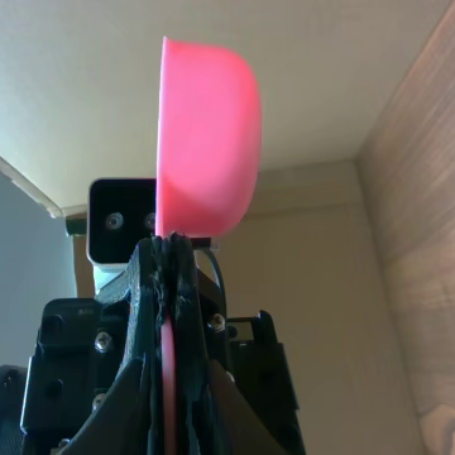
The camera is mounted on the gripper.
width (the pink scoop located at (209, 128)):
3.2 cm
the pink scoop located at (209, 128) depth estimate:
12.5 cm
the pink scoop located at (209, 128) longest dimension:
6.1 cm
